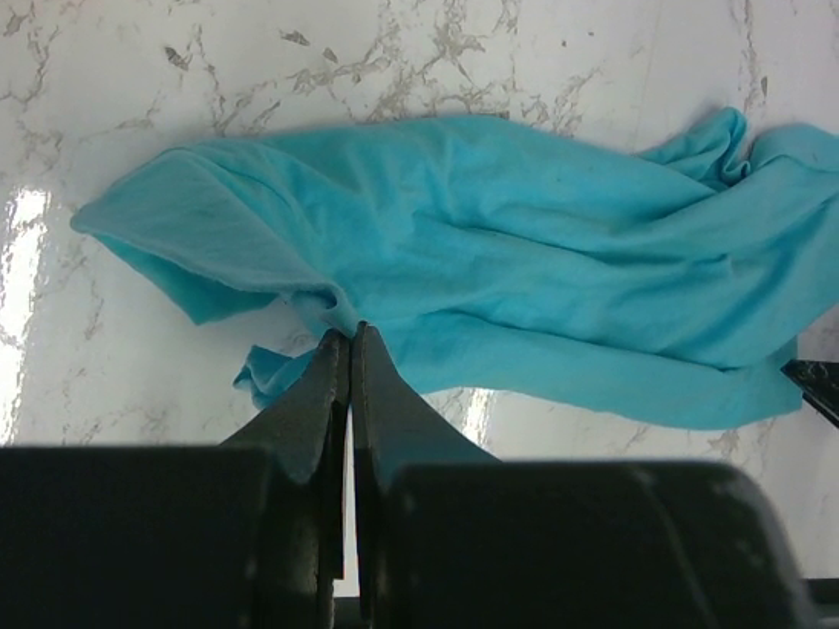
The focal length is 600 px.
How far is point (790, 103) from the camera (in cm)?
45.3
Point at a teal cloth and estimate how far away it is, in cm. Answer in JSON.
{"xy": [518, 257], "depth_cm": 34.0}
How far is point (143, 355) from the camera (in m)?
0.30
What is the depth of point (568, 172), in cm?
35.7
